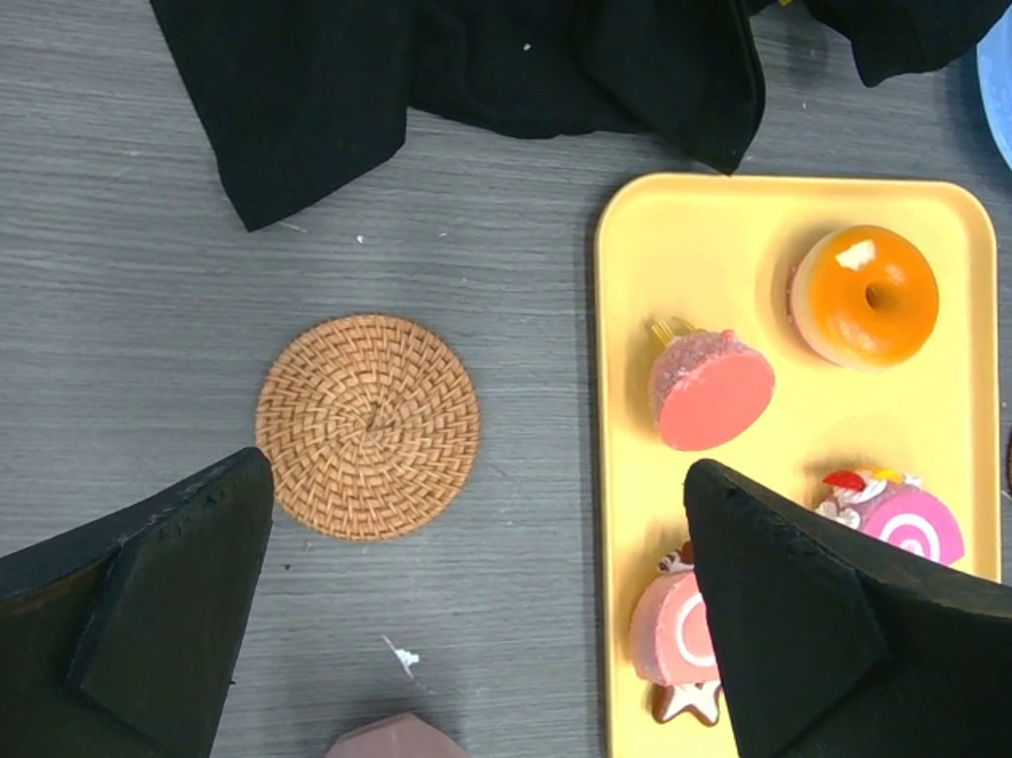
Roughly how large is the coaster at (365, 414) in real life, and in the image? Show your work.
Real span ≈ 9.7 cm
Edge pixels: (367, 315), (367, 539)
Span in the image = 539 − 315 = 224 px
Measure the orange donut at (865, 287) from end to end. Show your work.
Real span ≈ 6.7 cm
Edge pixels: (790, 297), (937, 297)
Span in the image = 937 − 790 = 147 px
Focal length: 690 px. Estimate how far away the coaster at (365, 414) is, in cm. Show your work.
Depth = focal length × real span ÷ span in the image = 690 × 9.7 ÷ 224 = 29.9 cm
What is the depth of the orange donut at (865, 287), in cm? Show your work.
Depth = focal length × real span ÷ span in the image = 690 × 6.7 ÷ 147 = 31.4 cm
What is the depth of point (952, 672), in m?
0.063
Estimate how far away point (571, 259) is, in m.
0.322
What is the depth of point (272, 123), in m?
0.275
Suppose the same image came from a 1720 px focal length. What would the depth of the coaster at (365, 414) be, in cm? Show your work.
Depth = focal length × real span ÷ span in the image = 1720 × 9.7 ÷ 224 = 74.5 cm
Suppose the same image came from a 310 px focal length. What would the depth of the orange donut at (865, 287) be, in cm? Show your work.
Depth = focal length × real span ÷ span in the image = 310 × 6.7 ÷ 147 = 14.1 cm
